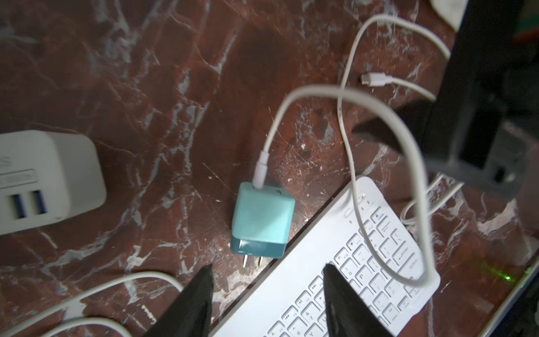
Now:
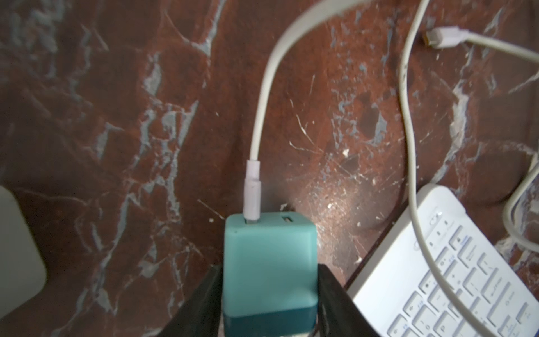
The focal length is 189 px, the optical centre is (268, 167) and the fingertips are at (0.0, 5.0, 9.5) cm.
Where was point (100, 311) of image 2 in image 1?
[135, 224]
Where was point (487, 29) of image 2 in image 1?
[409, 76]
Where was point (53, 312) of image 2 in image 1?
[107, 220]
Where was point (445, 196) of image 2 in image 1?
[369, 184]
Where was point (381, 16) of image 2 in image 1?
[335, 60]
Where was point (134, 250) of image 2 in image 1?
[160, 189]
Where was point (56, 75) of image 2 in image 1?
[127, 76]
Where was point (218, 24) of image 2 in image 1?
[227, 55]
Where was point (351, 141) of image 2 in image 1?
[307, 139]
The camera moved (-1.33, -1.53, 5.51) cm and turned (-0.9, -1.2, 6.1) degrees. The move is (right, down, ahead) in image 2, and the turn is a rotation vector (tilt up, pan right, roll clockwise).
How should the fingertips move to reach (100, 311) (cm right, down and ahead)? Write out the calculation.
In image 1: (135, 224)
Lens distortion: small
Without the rotation = (135, 224) rotated by (0.9, 1.2, -6.1) degrees = (148, 233)
Shift in y = 233 − 311 = -78 px
Pixels from centre = 233 − 167 = 66 px
Depth = (focal length × move down − pixels from centre × move ahead) ÷ shift = (189 × (-1.53) − 66 × 5.51) ÷ (-78) = (-289.17 − 363.66) ÷ (-78) = -652.83 ÷ (-78) = 8.4 cm
Right of the camera ≈ -7.4 cm
Down from the camera ≈ 6.0 cm
From the fingertips = (right, down, depth) − fingertips = (-7.4, 6.0, 8.4) − (0.0, 5.0, 9.5) = (-7.4, 1.0, -1.1) cm
Between the fingers? no
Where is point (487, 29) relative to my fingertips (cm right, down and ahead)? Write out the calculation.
In image 1: (409, 76)
Lens distortion: small
Without the rotation = (409, 76) rotated by (0.9, 1.2, -6.1) degrees = (406, 56)
Shift in x = 406 − 487 = -81 px
Pixels from centre = 406 − 268 = 138 px
Depth = (focal length × move right − pixels from centre × move ahead) ÷ shift = (189 × (-1.33) − 138 × 5.51) ÷ (-81) = (-251.37 − 760.38) ÷ (-81) = -1011.75 ÷ (-81) = 12.5 cm
Right of the camera ≈ 14.5 cm
Down from the camera ≈ -8.6 cm
From the fingertips = (right, down, depth) − fingertips = (14.5, -8.6, 12.5) − (0.0, 5.0, 9.5) = (14.5, -13.6, 3.0) cm
Between the fingers? no
